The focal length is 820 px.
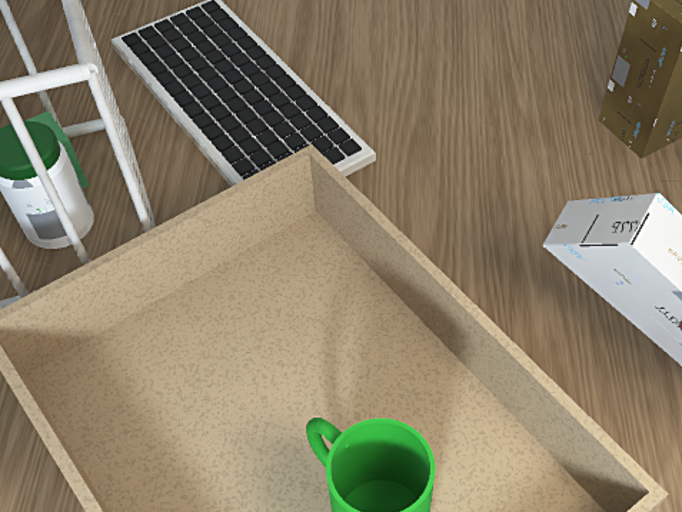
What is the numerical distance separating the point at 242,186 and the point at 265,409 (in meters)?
0.184

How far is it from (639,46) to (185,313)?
46.4cm

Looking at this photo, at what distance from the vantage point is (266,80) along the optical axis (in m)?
0.856

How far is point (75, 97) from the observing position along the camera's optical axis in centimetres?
87.6

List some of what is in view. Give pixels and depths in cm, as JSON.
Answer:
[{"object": "jar", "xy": [29, 188], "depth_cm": 68.6}, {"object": "keyboard", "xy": [235, 93], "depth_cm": 84.6}, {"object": "box", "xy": [658, 278], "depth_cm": 49.8}]

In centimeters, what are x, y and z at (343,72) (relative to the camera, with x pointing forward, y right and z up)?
(88.7, 0.4, 19.3)

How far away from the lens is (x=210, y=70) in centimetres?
86.9

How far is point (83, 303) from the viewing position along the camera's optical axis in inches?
25.94

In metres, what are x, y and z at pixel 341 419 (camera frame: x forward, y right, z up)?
(0.633, 0.000, -0.127)

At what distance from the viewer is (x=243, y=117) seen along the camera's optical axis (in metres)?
0.824

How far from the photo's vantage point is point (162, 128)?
0.844 m

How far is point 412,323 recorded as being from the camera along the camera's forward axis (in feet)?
2.245

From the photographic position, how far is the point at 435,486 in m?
0.595
